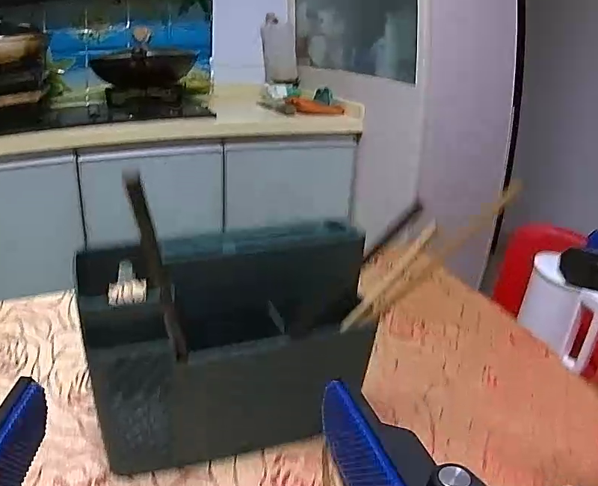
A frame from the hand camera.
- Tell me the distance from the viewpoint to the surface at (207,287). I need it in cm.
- The depth is 30.6cm.
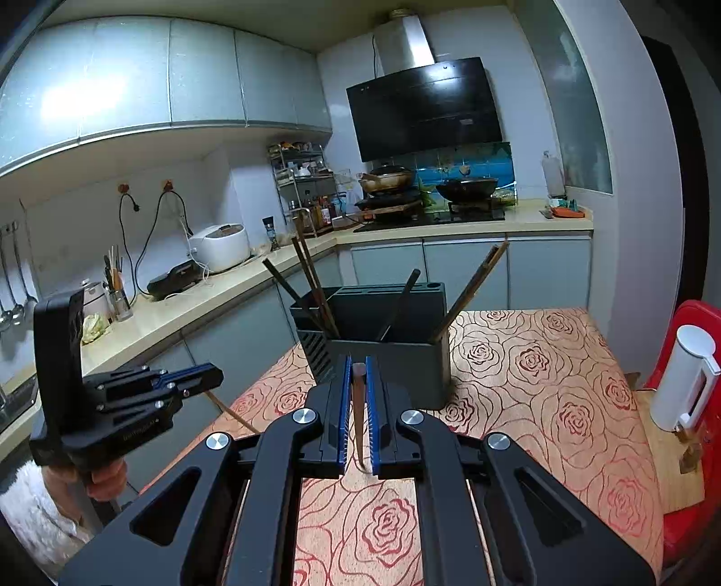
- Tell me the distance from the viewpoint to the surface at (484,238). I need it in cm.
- The depth is 102.8cm.
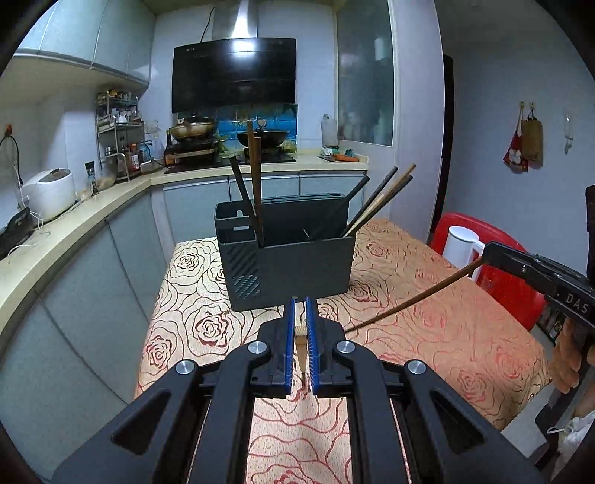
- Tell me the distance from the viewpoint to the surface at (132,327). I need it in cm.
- The depth is 71.8cm.
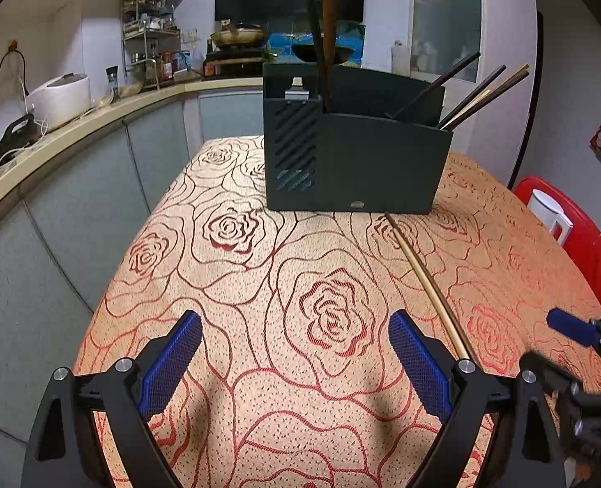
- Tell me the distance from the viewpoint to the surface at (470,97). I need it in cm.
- The depth is 20.7cm.
